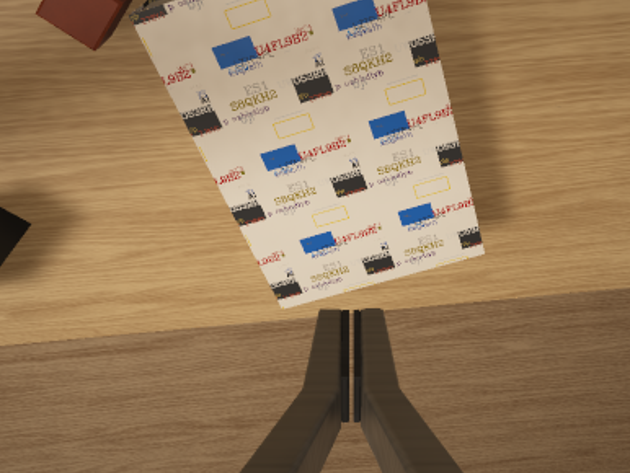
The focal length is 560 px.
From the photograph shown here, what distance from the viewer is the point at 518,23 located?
0.309 metres

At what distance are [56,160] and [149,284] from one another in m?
0.110

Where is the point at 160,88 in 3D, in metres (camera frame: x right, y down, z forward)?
(-0.090, -0.087, 0.336)

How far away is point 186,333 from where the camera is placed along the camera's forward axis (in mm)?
1462

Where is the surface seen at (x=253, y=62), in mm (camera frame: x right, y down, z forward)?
(-32, -91, 292)

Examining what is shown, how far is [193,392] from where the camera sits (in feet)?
5.229

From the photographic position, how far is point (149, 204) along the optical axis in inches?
15.12

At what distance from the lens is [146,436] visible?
1704 millimetres

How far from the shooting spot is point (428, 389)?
5.249ft

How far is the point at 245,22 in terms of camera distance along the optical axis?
0.280 metres

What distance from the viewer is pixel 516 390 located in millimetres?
1610

